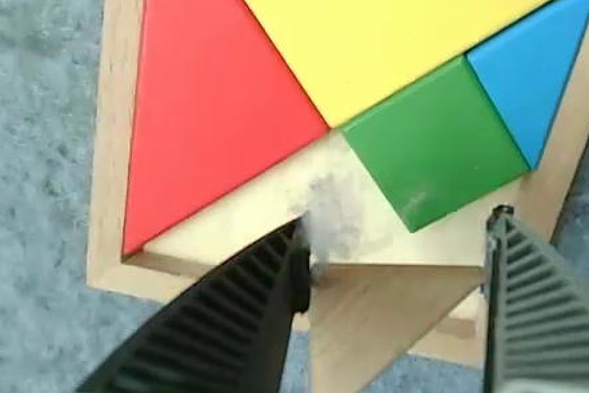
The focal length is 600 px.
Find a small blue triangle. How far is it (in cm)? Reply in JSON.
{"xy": [524, 65], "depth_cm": 14.2}
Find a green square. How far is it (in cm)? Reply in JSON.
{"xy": [435, 145], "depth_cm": 14.9}
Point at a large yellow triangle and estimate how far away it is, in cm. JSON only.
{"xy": [367, 3], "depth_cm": 13.7}
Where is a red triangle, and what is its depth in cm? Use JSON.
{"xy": [221, 107], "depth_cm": 14.8}
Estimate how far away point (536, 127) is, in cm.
14.7
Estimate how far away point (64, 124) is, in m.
0.162
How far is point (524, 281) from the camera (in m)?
0.098
